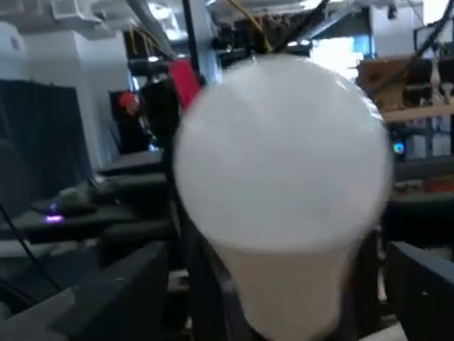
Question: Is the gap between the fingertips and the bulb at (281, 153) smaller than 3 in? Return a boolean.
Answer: True

